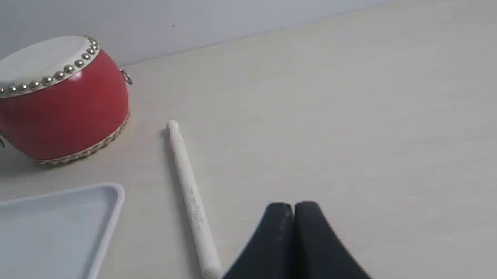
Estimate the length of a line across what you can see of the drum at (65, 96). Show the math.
Actual span: about 13.8 cm
Endpoints: (65, 36), (65, 163)
Span in the image = 163 - 36 = 127 px
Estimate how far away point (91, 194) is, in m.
0.42
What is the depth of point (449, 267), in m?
0.29
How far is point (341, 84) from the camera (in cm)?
49.5
